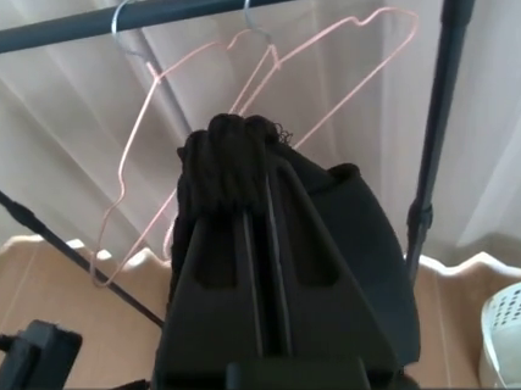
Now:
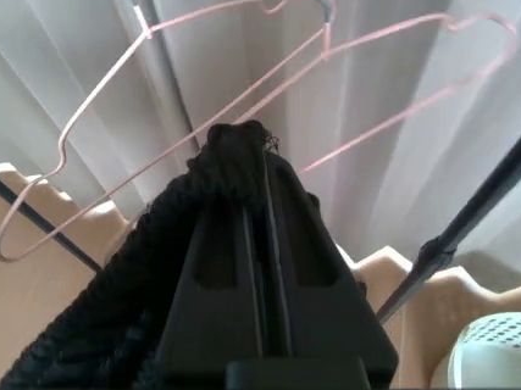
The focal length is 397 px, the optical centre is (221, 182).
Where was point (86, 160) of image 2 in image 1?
[119, 210]
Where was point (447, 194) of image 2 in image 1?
[443, 180]
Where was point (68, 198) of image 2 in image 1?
[108, 255]
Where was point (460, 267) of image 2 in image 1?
[483, 253]
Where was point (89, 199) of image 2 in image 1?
[125, 249]
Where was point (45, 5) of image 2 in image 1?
[75, 82]
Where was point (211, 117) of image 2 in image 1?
hidden
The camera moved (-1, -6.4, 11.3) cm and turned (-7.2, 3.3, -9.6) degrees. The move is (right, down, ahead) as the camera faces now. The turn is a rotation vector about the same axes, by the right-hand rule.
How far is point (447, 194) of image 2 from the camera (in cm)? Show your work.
Match in image 1: (443, 180)
Lens distortion: small
Corrected for the turn = (443, 180) rotated by (7.2, -3.3, 9.6) degrees = (416, 165)
Disparity in x = 416 - 447 = -31 px
Pixels from centre = 416 - 221 = 195 px
Depth = (focal length * move right - pixels from centre * move ahead) / disparity = (397 * (-1) - 195 * 11.3) / (-31) = (-397 - 2203.5) / (-31) = -2600.5 / (-31) = 83.9 cm
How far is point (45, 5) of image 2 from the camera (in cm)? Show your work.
Match in image 1: (75, 82)
Lens distortion: small
Corrected for the turn = (75, 82) rotated by (7.2, -3.3, 9.6) degrees = (66, -3)
Disparity in x = 66 - 45 = 21 px
Pixels from centre = 66 - 221 = -155 px
Depth = (focal length * move right - pixels from centre * move ahead) / disparity = (397 * (-1) - (-155) * 11.3) / 21 = (-397 - (-1751.5)) / 21 = 1354.5 / 21 = 64.5 cm
